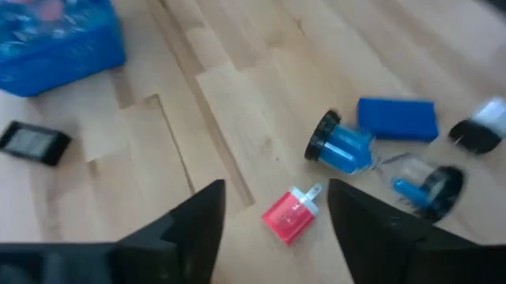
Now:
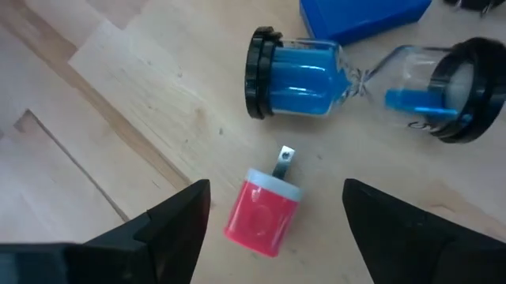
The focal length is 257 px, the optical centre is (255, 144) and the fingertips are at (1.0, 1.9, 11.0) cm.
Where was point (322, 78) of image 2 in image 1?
[357, 152]
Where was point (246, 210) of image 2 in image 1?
[282, 209]
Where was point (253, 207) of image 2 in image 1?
[288, 208]
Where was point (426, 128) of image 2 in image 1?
[410, 205]
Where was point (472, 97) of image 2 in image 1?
[439, 196]
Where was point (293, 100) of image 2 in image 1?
[334, 158]
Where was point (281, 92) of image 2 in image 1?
[329, 150]
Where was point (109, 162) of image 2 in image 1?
[195, 148]
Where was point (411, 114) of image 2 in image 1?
[403, 195]
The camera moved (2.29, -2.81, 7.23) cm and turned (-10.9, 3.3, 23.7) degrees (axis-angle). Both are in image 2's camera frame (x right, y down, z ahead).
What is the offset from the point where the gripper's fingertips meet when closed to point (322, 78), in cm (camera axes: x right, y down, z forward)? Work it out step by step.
In image 1: (357, 152)
Lens distortion: small
Corrected for the turn = (357, 152) rotated by (10.9, -3.3, -23.7) degrees = (328, 65)
Disparity in y = 65 − 78 = -13 px
Pixels from centre = 65 − 144 = -79 px
Depth = (focal length × move down − pixels from centre × move ahead) / disparity = (257 × (-2.81) − (-79) × 7.23) / (-13) = (-722.17 − (-571.17)) / (-13) = -151 / (-13) = 11.6 cm
Right of the camera = (x − centre x) × depth / focal length = (322 − 255) × 11.6 / 257 = 3.0 cm
Down from the camera = (y − centre y) × depth / focal length = (78 − 144) × 11.6 / 257 = -3.0 cm
From the fingertips = (right, down, depth) − fingertips = (3.0, -3.0, 11.6) − (1.0, 1.9, 11.0) = (2.0, -4.9, 0.6) cm
Between the fingers? no
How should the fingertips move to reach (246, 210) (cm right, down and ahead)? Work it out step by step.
In image 1: (282, 209)
Lens distortion: small
Corrected for the turn = (282, 209) rotated by (10.9, -3.3, -23.7) degrees = (280, 147)
Disparity in y = 147 − 210 = -63 px
Pixels from centre = 147 − 144 = 3 px
Depth = (focal length × move down − pixels from centre × move ahead) / disparity = (257 × (-2.81) − 3 × 7.23) / (-63) = (-722.17 − 21.69) / (-63) = -743.86 / (-63) = 11.8 cm
Right of the camera = (x − centre x) × depth / focal length = (246 − 255) × 11.8 / 257 = -0.4 cm
Down from the camera = (y − centre y) × depth / focal length = (210 − 144) × 11.8 / 257 = 3.0 cm
From the fingertips = (right, down, depth) − fingertips = (-0.4, 3.0, 11.8) − (1.0, 1.9, 11.0) = (-1.4, 1.1, 0.8) cm
Between the fingers? maybe
